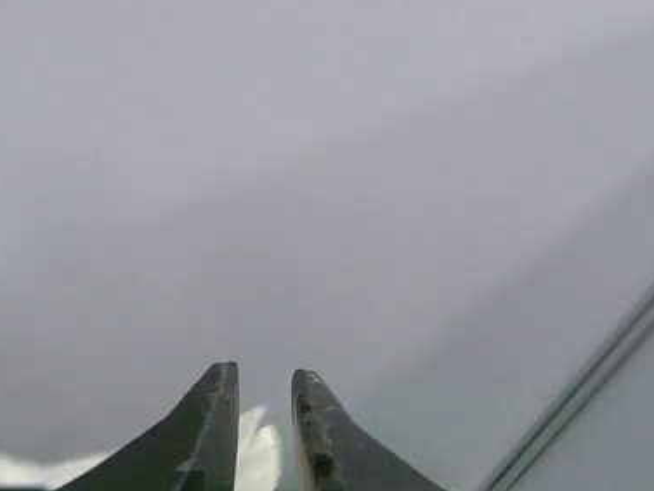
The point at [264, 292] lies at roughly 26.7 inches from the camera.
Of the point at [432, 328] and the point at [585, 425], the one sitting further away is the point at [585, 425].
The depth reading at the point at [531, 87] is 25.0 inches.
